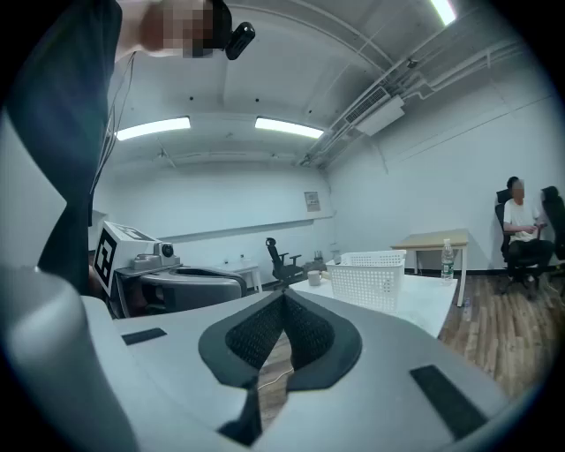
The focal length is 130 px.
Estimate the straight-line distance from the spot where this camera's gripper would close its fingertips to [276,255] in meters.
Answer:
2.539

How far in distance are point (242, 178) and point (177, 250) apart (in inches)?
88.35

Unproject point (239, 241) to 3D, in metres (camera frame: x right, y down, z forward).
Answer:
(-0.996, 0.364, 2.984)

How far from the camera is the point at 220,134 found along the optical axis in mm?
2325

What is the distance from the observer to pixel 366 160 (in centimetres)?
264.3

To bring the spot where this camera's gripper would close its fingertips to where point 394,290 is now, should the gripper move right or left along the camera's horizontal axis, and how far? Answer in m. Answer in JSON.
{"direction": "right", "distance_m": 0.440}

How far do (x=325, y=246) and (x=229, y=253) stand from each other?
2599 millimetres

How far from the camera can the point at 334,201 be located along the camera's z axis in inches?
151.89

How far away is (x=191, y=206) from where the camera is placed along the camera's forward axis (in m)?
2.641

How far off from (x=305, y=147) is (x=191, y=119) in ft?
8.792

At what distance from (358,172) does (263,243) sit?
2914 millimetres

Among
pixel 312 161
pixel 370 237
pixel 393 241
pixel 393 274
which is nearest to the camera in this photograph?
pixel 393 274

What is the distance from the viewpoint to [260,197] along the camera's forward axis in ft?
10.505

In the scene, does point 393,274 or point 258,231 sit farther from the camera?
point 258,231

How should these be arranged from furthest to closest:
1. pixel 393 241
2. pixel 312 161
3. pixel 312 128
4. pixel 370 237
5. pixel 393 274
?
pixel 312 161 → pixel 370 237 → pixel 393 241 → pixel 312 128 → pixel 393 274

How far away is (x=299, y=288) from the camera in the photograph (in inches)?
36.34

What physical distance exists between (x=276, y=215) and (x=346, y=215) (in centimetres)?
191.6

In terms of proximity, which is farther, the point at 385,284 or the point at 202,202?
the point at 202,202

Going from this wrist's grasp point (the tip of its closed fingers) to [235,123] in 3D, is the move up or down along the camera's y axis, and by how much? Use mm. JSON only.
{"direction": "up", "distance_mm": 2041}

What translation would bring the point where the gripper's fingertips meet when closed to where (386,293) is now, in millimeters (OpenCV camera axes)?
(425, 222, 323)

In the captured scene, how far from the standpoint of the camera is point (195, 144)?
2.341 m

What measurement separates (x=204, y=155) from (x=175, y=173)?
839 mm

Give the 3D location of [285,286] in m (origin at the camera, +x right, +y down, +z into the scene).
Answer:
(0.059, 1.387, 2.895)

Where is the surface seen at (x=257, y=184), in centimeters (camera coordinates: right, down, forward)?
(-63.5, -100.8, 320.2)

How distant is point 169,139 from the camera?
1.963 metres

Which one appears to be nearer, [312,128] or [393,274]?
[393,274]

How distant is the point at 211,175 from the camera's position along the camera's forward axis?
2851 millimetres
